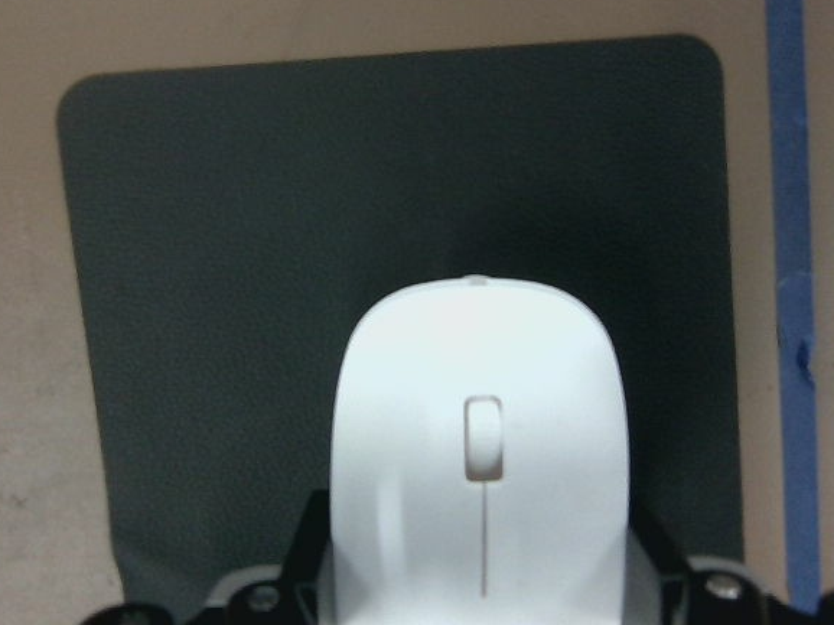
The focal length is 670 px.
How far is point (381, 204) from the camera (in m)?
0.167
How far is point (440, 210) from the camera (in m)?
0.168
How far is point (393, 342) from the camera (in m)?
0.136
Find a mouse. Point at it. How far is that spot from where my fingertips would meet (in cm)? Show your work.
Where the fingertips would meet: pixel (470, 520), depth ≈ 16.0 cm
Mouse: pixel (481, 472), depth ≈ 13.6 cm
Ahead = object depth - fingertip depth = 13.6 - 16.0 = -2.4 cm
Right of the fingertips ≈ 0.0 cm
Down from the fingertips ≈ -1.8 cm
Total distance = sqrt(ahead^2 + right^2 + down^2) = sqrt((-2.4)^2 + 0.0^2 + (-1.8)^2) = 3.0 cm
